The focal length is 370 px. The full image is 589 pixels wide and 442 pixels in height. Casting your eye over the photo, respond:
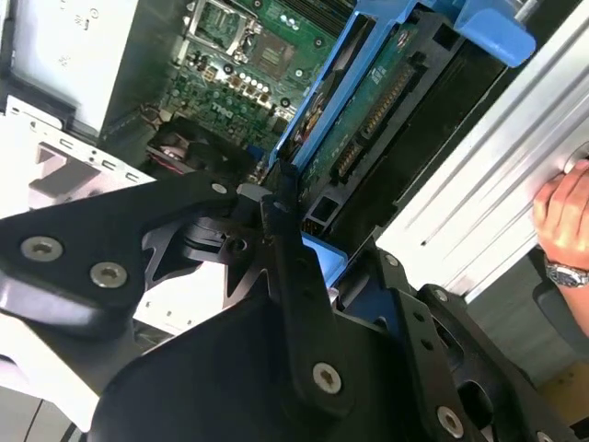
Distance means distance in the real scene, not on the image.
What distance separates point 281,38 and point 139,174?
0.212 metres

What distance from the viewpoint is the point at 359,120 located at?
4.79 inches

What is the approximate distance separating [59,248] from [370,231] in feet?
0.313

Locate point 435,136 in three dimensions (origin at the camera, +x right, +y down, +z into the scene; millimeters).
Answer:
(45, -26, 115)

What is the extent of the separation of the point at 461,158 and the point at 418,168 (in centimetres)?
39.4

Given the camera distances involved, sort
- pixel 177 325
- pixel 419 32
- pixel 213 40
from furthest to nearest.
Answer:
pixel 177 325 > pixel 213 40 > pixel 419 32

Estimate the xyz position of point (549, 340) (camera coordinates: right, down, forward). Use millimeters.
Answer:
(1266, 602, 1776)

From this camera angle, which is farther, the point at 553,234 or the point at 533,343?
the point at 533,343

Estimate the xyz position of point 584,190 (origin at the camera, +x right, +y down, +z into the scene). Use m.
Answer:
(0.342, -0.033, 0.422)

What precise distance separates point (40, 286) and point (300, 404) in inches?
1.92

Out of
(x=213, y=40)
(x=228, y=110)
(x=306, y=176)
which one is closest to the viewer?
(x=306, y=176)

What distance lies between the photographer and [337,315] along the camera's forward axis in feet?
0.302

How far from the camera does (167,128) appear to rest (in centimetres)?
37.1

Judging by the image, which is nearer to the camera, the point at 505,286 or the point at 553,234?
the point at 553,234

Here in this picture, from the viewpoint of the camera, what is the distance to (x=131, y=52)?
0.958 feet

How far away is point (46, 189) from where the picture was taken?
14.52 inches

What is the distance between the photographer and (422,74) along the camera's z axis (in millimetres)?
108

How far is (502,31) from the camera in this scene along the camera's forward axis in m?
0.095

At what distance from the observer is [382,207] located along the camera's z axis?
12.7 cm

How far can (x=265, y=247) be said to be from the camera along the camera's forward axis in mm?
102

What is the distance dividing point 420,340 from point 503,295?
6.086ft

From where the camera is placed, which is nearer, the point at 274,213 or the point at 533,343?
the point at 274,213

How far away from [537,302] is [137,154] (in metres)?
0.687
